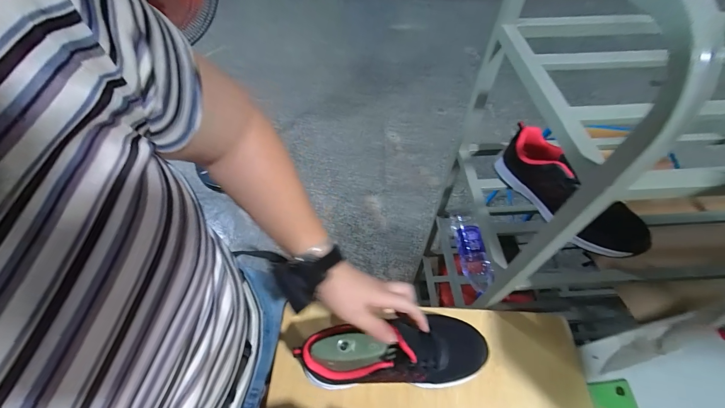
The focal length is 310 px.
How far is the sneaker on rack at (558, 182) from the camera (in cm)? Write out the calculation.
Opposite edges: (509, 141), (638, 255)
Real size ≈ 27.5 cm
Apparent size = √((638 - 509)² + (255 - 141)²) = 172 px
Depth = focal length · real size / apparent size = 310 · 27.5 / 172 = 49.6 cm
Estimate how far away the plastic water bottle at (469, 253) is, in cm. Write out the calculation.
Opposite edges: (458, 212), (483, 293)
Real size ≈ 19.6 cm
Apparent size = √((483 - 458)² + (293 - 212)²) = 85 px
Depth = focal length · real size / apparent size = 310 · 19.6 / 85 = 71.5 cm
